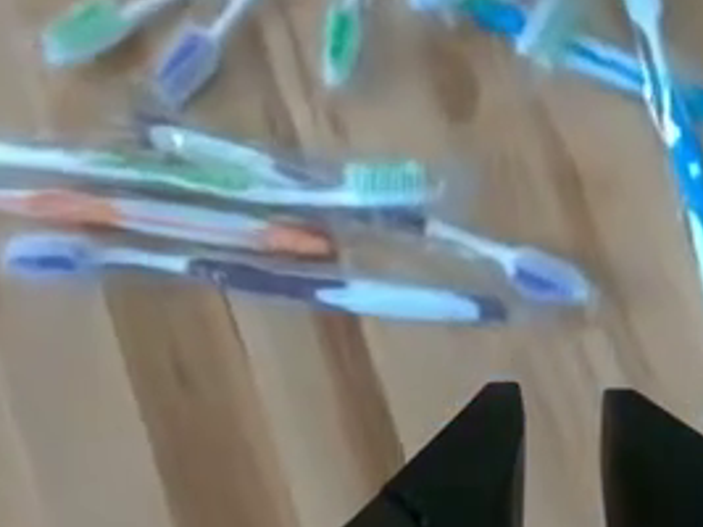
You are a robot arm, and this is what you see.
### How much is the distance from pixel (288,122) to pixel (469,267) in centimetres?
about 9.1 cm

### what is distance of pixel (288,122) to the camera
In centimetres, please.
about 34.2 cm

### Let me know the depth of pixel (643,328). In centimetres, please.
about 31.6 cm

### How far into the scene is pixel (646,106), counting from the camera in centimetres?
about 32.9 cm

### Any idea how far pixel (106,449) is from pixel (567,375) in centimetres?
about 17.4 cm

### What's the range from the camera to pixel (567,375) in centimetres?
about 31.7 cm

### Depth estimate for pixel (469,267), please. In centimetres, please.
about 32.4 cm

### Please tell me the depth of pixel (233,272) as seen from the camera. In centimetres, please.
about 33.0 cm

